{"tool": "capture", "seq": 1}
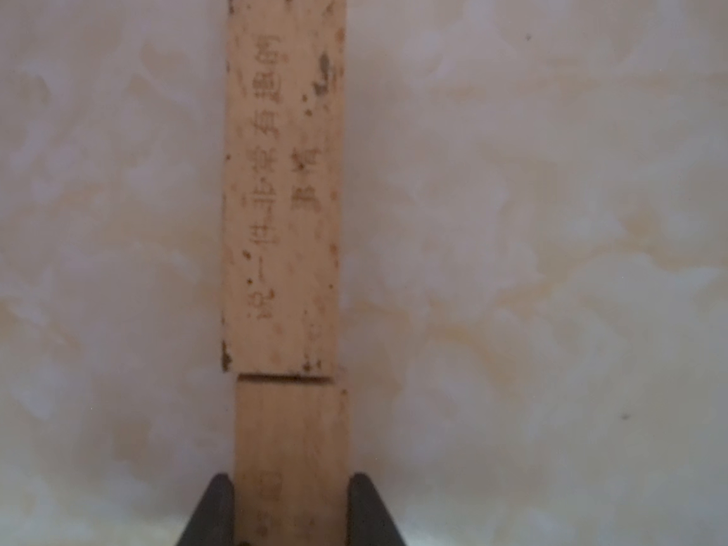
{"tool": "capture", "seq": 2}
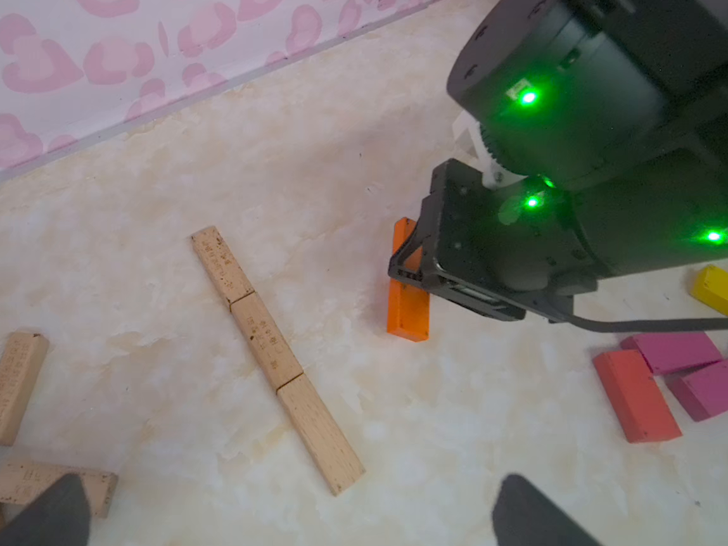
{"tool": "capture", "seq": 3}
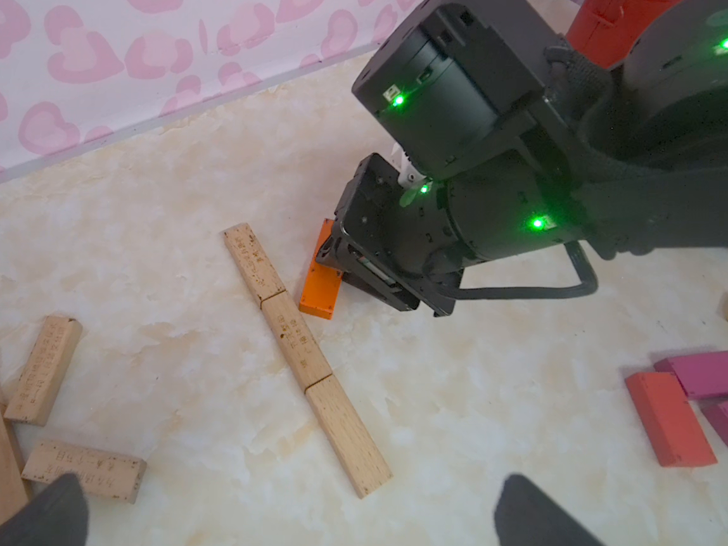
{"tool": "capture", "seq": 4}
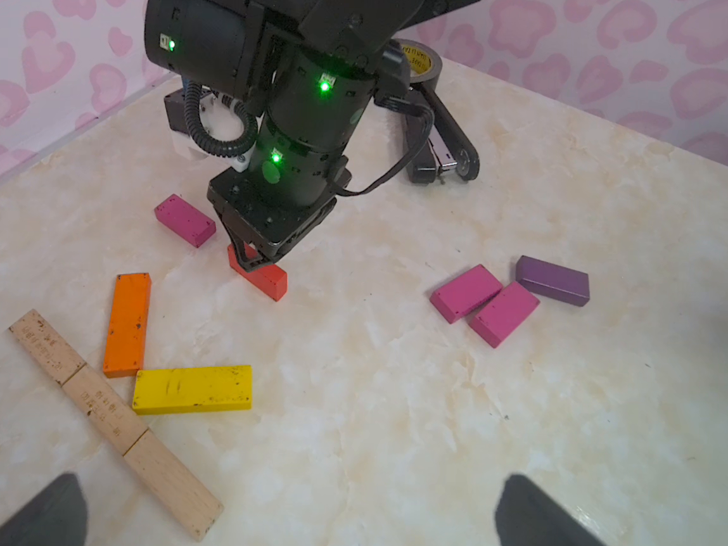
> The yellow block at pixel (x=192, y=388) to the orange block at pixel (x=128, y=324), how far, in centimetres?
~8 cm
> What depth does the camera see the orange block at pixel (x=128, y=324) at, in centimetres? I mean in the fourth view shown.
I'd estimate 33 cm.
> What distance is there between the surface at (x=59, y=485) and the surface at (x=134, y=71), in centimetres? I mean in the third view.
Around 46 cm, point to point.
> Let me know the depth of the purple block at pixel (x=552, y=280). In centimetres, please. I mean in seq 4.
Estimated at 43 cm.
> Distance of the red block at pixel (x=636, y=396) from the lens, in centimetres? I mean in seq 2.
Close to 35 cm.
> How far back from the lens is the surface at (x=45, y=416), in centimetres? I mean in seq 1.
Somewhere near 9 cm.
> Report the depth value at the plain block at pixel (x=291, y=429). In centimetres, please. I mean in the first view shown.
Depth: 8 cm.
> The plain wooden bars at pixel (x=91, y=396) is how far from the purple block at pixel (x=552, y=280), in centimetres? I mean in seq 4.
Best guess: 41 cm.
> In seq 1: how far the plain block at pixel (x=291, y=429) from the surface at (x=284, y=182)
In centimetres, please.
I get 4 cm.
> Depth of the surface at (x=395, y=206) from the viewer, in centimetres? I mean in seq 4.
Close to 47 cm.
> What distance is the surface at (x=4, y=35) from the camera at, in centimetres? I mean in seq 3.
33 cm or so.
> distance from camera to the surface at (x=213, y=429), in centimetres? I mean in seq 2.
Approximately 30 cm.
